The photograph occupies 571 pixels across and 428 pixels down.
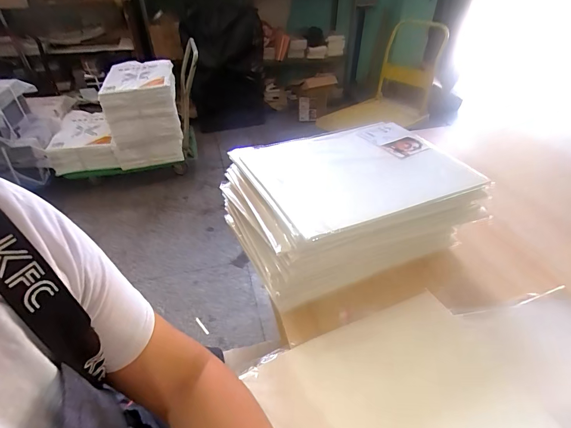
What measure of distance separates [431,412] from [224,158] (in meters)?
2.068

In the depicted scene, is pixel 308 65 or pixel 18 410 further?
pixel 308 65

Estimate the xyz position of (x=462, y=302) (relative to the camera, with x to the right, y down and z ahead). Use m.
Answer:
(0.318, 0.160, 0.594)

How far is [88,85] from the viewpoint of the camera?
2.109 m

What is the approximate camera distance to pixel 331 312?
1.788 ft

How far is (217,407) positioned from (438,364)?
34.9cm

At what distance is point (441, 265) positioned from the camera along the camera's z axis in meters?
0.611

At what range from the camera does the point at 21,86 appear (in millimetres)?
1651

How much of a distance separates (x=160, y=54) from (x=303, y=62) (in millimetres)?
1024

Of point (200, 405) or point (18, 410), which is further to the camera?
point (200, 405)

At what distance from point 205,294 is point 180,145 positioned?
0.909 m

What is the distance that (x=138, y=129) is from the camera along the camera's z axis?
185.6 centimetres

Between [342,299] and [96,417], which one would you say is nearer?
[96,417]

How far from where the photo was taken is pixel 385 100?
2.654 metres

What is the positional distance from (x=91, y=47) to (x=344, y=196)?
2020mm

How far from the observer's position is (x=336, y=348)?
20.90 inches

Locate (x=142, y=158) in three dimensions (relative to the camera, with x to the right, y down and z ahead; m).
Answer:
(-0.820, -0.317, 1.891)

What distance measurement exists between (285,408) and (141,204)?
1882 millimetres

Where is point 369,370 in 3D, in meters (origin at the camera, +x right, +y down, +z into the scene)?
(0.129, 0.243, 0.511)

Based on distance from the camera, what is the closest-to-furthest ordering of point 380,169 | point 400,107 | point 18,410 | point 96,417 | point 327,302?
point 18,410 → point 96,417 → point 327,302 → point 380,169 → point 400,107

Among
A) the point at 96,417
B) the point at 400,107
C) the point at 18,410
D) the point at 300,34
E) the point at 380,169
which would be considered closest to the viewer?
the point at 18,410

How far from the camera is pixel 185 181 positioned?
2.109 metres

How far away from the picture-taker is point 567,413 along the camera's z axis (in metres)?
0.423
